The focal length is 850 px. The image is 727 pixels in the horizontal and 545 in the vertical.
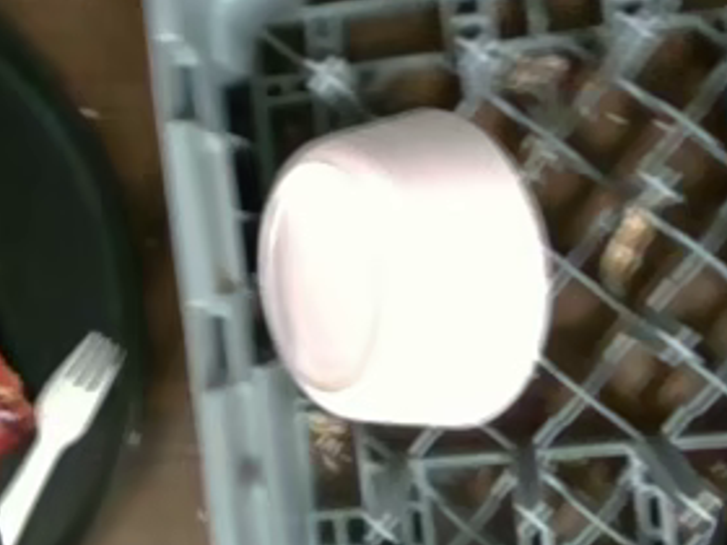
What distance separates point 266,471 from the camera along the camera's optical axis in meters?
0.34

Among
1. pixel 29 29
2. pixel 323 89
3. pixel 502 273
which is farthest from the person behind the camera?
pixel 29 29

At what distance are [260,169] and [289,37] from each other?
6.1 cm

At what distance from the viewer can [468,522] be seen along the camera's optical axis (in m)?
0.37

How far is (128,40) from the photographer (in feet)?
1.31

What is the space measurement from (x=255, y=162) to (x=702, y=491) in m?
0.23

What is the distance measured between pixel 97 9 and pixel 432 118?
7.90 inches

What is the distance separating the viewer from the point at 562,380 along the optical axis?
36.4 cm

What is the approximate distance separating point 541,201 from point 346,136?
11.8cm

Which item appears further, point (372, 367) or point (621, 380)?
point (621, 380)

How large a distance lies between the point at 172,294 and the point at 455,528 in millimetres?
168

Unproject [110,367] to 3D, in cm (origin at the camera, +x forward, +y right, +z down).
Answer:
(40.2, -12.1, 4.5)

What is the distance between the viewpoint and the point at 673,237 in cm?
35.0

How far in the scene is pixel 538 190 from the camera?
371 mm

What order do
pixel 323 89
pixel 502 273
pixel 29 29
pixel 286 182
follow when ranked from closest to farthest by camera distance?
1. pixel 502 273
2. pixel 286 182
3. pixel 323 89
4. pixel 29 29

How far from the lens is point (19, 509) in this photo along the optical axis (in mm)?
413

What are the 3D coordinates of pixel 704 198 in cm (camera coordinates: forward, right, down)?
(35.9, 14.5, -3.2)

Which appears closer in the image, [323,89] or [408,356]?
[408,356]

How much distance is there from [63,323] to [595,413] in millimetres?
252

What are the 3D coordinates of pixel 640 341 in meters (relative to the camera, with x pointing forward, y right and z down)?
(0.362, 0.117, 0.029)

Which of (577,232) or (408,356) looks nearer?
(408,356)

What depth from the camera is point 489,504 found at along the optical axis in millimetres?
371

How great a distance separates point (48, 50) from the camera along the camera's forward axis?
1.337ft
